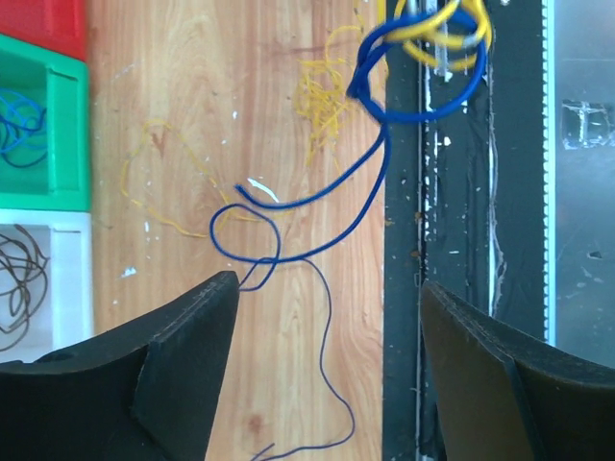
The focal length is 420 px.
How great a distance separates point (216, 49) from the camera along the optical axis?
37.8 cm

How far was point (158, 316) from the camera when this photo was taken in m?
0.103

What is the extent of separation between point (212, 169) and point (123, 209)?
8.5cm

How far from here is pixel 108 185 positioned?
1.214ft

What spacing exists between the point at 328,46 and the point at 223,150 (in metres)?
0.136

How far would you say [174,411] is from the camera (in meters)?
0.091

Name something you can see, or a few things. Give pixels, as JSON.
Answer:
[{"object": "thin blue cable", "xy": [339, 183]}]

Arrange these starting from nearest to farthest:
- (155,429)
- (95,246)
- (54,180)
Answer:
(155,429)
(54,180)
(95,246)

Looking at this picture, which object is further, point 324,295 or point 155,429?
point 324,295

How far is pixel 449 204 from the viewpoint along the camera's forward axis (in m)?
0.384

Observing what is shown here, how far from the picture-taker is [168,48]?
37.7cm

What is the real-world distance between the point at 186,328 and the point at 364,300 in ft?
0.966

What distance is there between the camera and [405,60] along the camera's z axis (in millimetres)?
388

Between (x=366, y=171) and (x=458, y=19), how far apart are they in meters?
0.173

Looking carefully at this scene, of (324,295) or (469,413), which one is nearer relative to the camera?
(469,413)

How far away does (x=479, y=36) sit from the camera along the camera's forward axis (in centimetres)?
38.8

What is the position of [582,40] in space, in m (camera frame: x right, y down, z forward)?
(0.272, -0.188, 0.393)

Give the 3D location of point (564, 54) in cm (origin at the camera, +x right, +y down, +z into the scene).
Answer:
(25.2, -17.3, 39.1)
